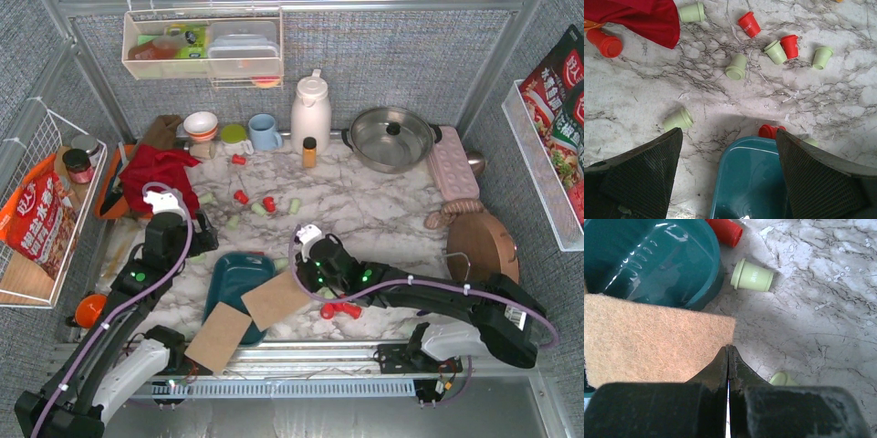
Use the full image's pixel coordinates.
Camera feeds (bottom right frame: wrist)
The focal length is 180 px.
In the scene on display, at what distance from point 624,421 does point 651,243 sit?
0.918ft

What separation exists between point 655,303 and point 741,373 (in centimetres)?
20.6

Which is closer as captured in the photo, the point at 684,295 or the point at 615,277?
the point at 684,295

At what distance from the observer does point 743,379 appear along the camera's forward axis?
8.1cm

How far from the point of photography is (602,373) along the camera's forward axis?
0.15 meters

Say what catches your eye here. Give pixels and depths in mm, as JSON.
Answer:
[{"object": "green capsule", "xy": [752, 275], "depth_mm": 195}]

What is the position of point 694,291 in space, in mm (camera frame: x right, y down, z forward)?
(-49, -50, 238)

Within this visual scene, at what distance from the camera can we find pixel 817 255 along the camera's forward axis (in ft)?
0.68

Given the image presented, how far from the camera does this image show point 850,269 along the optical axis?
20.0 centimetres

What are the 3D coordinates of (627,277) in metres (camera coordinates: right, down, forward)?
(-0.154, -0.077, 0.263)

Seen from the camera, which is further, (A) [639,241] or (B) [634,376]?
(A) [639,241]

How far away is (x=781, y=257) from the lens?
0.713ft

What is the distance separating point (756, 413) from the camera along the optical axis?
30 millimetres

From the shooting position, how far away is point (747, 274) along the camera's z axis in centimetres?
19.4

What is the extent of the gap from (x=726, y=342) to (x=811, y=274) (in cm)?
13.8

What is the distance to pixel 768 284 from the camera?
19.8 cm

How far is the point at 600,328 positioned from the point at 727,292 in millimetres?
142

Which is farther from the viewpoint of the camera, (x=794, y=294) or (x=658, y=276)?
(x=658, y=276)
